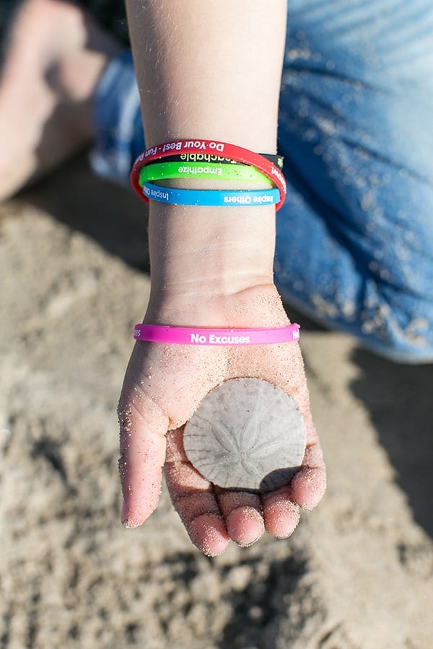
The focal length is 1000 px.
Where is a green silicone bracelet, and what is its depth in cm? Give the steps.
Position in the image: (200, 172)
Endpoints: (140, 171), (267, 177)
Apparent span = √((267 − 140)² + (177 − 171)²) = 127 px
Real span ≈ 5.0 cm
Distance = focal length × real span / apparent span = 1000 × 5.0 / 127 = 39.4 cm
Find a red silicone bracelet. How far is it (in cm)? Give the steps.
Position in the image: (210, 150)
Endpoints: (139, 156), (276, 166)
Apparent span = √((276 − 139)² + (166 − 156)²) = 137 px
Real span ≈ 5.4 cm
Distance = focal length × real span / apparent span = 1000 × 5.4 / 137 = 39.4 cm
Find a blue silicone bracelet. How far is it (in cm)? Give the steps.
Position in the image: (211, 195)
Endpoints: (143, 192), (278, 198)
Apparent span = √((278 − 143)² + (198 − 192)²) = 135 px
Real span ≈ 5.4 cm
Distance = focal length × real span / apparent span = 1000 × 5.4 / 135 = 40.0 cm
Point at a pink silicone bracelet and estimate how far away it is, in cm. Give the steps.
Position in the image: (216, 334)
Endpoints: (133, 334), (298, 336)
Apparent span = √((298 − 133)² + (336 − 334)²) = 165 px
Real span ≈ 6.4 cm
Distance = focal length × real span / apparent span = 1000 × 6.4 / 165 = 38.8 cm
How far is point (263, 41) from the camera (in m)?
0.401
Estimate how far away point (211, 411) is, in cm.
39.5
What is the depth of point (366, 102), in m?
0.516
